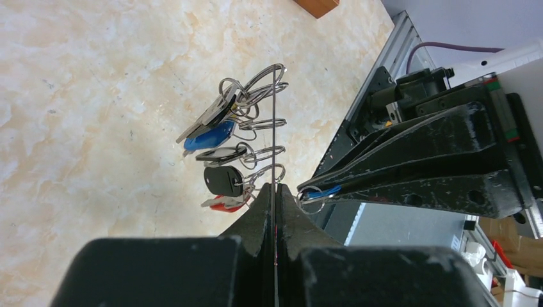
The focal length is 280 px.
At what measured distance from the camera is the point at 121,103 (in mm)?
289

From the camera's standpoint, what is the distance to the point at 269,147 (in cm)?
39.5

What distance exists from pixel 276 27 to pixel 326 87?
0.13m

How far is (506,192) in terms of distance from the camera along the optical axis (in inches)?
4.76

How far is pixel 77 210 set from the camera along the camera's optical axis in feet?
0.84

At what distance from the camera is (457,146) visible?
12.9cm

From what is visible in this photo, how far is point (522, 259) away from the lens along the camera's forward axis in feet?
8.15

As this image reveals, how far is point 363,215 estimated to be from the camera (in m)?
0.50

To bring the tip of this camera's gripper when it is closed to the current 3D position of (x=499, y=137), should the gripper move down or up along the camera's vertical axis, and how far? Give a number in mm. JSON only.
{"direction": "up", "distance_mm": 27}

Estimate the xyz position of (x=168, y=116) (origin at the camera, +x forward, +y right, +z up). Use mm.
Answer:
(316, -124, 42)

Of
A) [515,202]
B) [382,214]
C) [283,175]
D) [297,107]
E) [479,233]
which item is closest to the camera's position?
[515,202]

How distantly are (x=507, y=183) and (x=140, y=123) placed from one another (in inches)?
12.18

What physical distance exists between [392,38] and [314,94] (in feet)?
1.04

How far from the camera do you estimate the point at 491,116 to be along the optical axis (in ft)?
0.40

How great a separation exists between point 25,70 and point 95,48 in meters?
0.06

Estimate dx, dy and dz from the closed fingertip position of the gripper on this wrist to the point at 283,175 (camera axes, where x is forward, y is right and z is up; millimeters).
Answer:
(245, 11, -12)

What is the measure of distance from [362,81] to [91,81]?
0.46 meters

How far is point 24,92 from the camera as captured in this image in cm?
24.3

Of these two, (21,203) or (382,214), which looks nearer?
(21,203)

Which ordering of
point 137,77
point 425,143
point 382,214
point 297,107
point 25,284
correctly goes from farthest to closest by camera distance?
point 382,214, point 297,107, point 137,77, point 25,284, point 425,143

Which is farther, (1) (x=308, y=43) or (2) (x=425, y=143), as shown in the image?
(1) (x=308, y=43)

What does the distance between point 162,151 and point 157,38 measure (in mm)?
131

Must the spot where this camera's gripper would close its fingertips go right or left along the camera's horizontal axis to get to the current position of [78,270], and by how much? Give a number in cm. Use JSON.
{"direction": "left", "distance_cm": 2.3}

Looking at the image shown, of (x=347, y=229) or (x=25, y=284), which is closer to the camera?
(x=25, y=284)

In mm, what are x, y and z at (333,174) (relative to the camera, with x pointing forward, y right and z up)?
(186, 38, -14)

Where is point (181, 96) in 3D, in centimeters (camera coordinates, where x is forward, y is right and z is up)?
(32.8, -11.2, 6.7)

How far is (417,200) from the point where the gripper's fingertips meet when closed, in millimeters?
80
